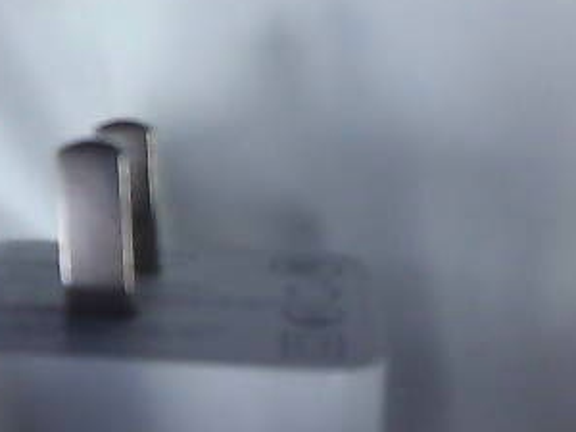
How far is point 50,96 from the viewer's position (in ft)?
0.423

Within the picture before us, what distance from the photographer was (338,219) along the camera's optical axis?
0.385 ft

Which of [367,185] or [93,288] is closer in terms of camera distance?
[93,288]

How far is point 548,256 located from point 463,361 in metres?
0.018

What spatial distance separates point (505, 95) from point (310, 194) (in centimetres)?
2.9

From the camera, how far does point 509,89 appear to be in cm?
10.4

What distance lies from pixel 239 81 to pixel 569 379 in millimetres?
56

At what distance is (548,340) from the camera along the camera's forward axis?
0.366 ft

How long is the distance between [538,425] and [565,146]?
36mm

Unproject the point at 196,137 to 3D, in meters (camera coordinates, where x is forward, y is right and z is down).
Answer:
(0.122, -0.013, -0.011)

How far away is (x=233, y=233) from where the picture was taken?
4.89 inches

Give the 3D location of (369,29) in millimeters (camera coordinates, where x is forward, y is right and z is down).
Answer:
(108, 10, -23)

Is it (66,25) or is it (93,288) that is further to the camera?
(66,25)

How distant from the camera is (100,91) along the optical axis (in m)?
0.125

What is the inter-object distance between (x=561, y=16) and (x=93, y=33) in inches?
2.48

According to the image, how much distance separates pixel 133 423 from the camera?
0.081 metres

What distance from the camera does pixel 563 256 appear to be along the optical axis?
4.24 inches

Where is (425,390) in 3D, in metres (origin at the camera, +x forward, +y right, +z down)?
(0.119, 0.018, 0.023)

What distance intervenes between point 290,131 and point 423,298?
0.092ft

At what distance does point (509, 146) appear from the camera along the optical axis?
10.6 centimetres
